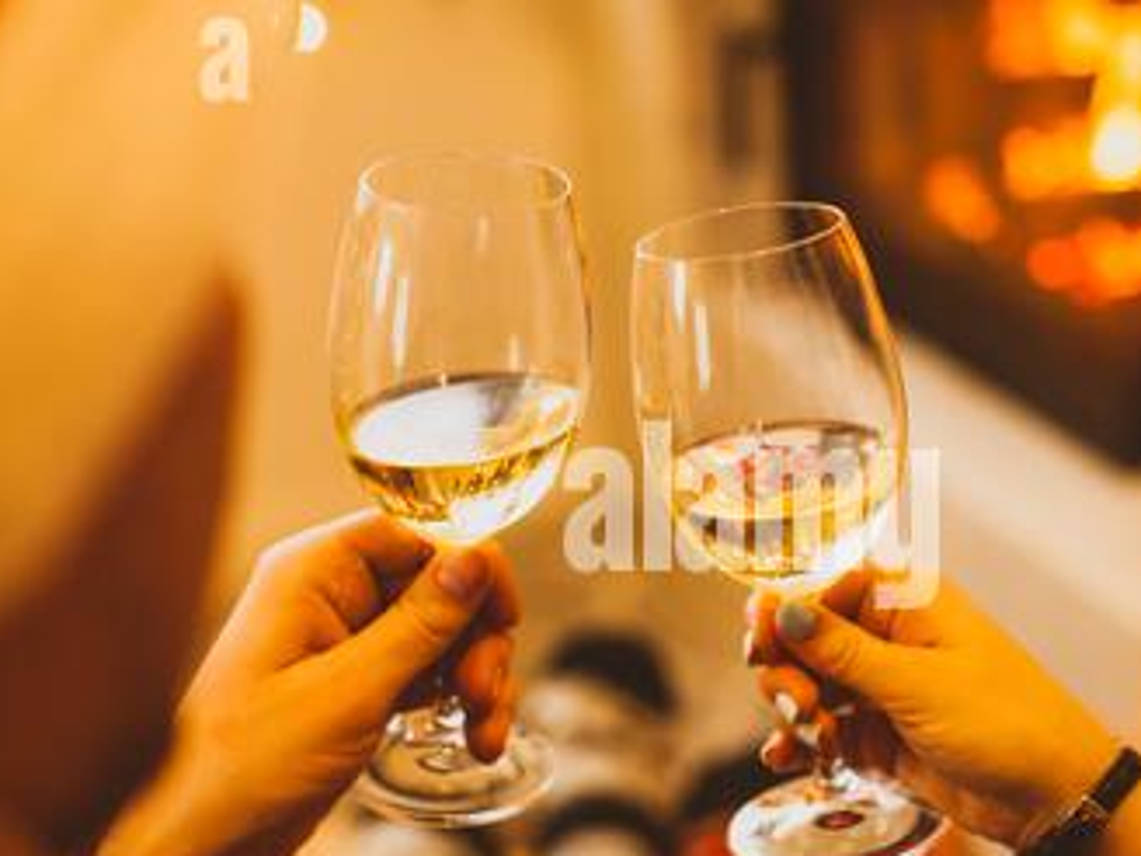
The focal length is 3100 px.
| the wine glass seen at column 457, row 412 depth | 93.1 cm |
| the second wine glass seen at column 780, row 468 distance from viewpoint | 90.8 cm |
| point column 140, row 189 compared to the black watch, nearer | Point column 140, row 189 |
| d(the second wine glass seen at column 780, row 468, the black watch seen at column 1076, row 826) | 14.9 cm |
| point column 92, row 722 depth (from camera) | 82.7 cm |
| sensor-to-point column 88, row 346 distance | 76.2 cm |
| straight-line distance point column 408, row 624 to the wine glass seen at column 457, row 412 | 8.6 cm |
